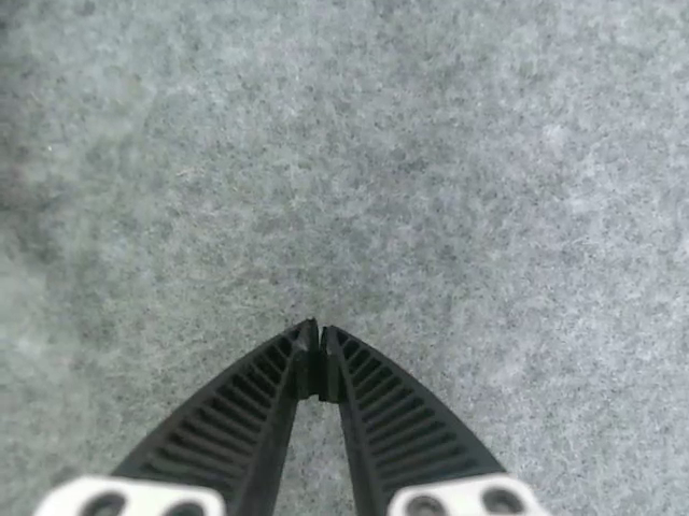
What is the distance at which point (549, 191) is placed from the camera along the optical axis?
157mm

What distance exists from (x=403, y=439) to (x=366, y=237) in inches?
2.78

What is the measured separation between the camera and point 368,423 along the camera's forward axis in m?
0.092

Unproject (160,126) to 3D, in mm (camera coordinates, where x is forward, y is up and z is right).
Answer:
(138, 36, -50)

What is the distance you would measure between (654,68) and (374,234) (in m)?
0.113

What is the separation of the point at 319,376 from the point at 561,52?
5.08 inches

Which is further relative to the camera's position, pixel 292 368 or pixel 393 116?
pixel 393 116

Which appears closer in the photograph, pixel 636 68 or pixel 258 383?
pixel 258 383

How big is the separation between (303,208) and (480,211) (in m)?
0.056

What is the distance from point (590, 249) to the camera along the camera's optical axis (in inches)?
6.24

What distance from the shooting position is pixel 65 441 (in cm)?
13.1

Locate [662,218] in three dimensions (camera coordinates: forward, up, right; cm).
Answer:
(16.3, 1.1, 10.7)

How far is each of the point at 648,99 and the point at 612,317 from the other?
74 millimetres

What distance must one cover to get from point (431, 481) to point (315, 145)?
3.88 inches

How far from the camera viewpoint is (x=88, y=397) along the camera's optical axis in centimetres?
13.2

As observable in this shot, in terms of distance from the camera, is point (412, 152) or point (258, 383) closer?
point (258, 383)

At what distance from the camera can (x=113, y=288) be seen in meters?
0.134

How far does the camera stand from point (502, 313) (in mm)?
153

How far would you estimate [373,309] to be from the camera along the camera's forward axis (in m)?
0.146

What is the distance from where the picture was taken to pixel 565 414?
0.155m

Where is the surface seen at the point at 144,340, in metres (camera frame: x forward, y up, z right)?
(0.135, -0.024, -0.054)
